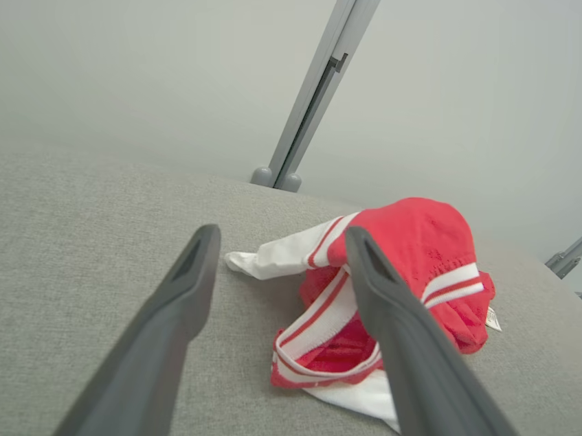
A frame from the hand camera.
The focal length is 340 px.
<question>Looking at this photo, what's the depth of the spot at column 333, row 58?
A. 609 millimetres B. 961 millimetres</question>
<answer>A</answer>
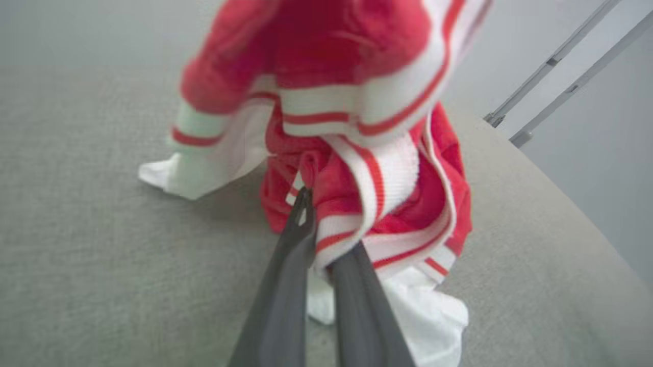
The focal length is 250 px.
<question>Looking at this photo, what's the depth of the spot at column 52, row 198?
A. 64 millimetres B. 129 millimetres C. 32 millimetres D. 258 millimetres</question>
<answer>B</answer>
